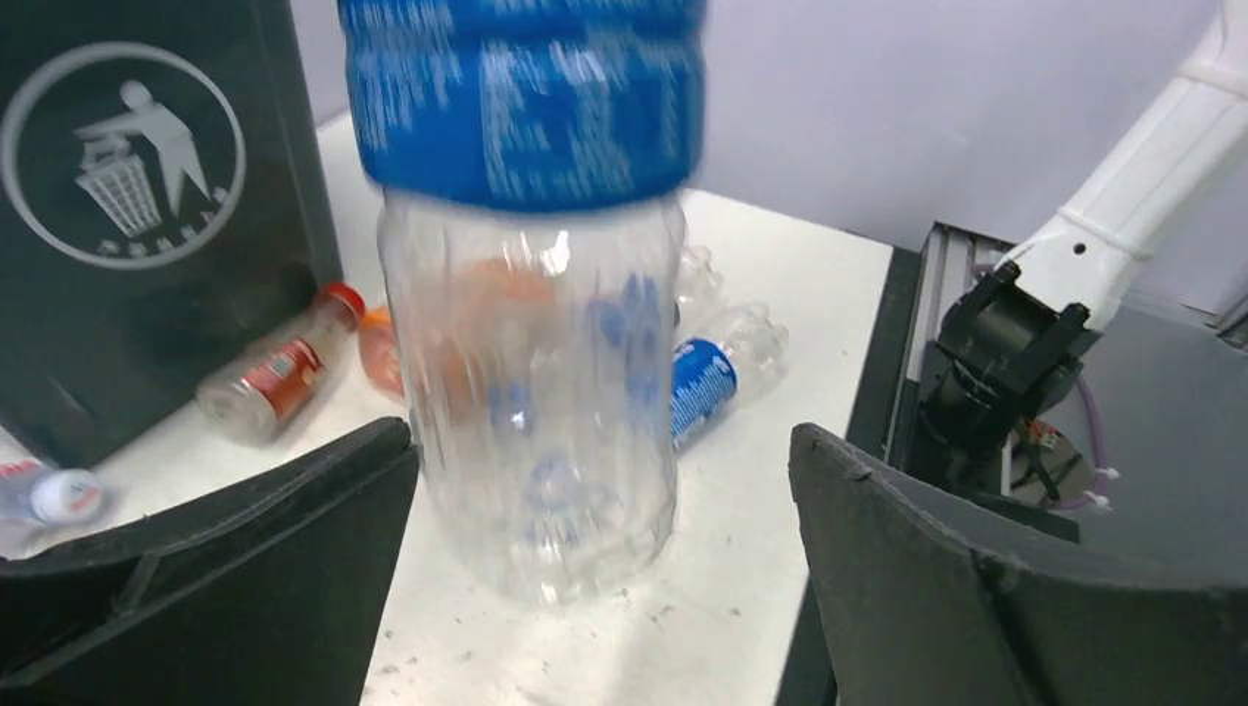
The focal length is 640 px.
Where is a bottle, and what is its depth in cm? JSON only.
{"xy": [262, 389], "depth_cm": 43.4}
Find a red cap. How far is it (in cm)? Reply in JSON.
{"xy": [336, 290], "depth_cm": 53.1}
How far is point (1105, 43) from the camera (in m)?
0.55
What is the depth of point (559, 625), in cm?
39.0
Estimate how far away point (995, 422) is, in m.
0.46
